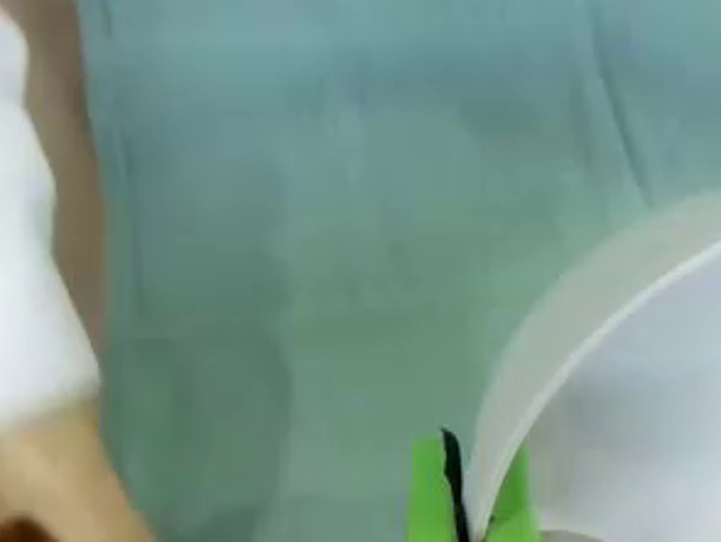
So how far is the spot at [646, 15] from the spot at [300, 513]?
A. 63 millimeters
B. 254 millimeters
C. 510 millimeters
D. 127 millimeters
B
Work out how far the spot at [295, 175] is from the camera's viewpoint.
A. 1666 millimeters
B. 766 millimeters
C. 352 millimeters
C
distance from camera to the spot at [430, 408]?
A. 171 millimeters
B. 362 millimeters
B
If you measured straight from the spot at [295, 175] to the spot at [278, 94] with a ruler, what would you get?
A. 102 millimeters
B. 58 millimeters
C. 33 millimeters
C
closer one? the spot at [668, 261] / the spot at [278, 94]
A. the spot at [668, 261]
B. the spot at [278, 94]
A
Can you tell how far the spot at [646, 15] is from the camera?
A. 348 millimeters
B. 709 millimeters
A
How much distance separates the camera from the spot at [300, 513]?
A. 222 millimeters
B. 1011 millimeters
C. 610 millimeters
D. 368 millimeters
D
